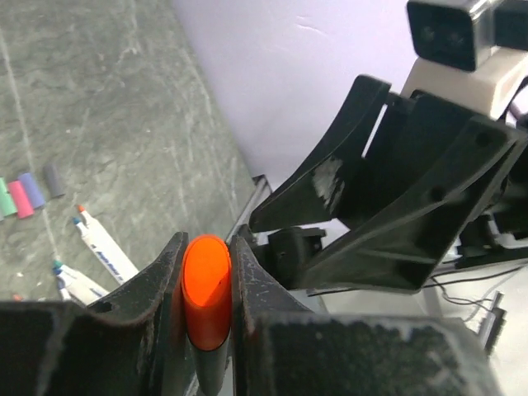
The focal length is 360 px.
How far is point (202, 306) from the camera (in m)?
0.084
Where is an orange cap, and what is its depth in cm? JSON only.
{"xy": [206, 272], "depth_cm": 9.9}
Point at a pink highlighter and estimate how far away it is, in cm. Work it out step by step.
Pixel: (24, 208)
Edges: (14, 180), (26, 216)
Size in pixels = √((26 − 14)² + (216 − 180)²) = 38 px
Real size ≈ 3.1 cm
Depth = focal length × real size / size in pixels = 360 × 3.1 / 38 = 29.4 cm
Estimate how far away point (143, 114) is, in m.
0.487
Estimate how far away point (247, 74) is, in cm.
72.5
